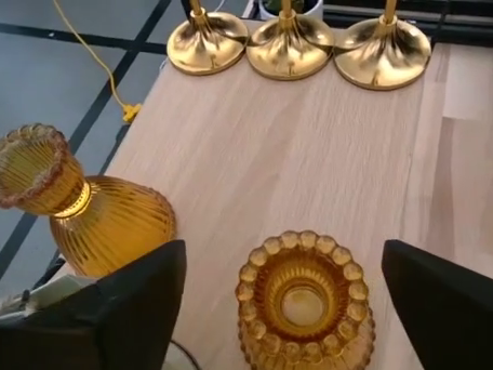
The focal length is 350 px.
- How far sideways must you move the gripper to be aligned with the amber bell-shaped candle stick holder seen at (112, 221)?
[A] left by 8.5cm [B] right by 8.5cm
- A
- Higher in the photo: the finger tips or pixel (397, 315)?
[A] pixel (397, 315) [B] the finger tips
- B
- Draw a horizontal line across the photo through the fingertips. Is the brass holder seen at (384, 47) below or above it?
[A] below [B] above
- B
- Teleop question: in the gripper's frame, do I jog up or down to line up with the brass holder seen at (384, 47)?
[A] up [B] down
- A
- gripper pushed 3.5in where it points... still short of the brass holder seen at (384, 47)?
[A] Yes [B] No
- A
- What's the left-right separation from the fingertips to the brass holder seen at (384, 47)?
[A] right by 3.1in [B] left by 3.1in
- A
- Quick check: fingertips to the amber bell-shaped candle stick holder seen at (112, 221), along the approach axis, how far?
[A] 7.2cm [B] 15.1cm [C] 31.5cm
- A
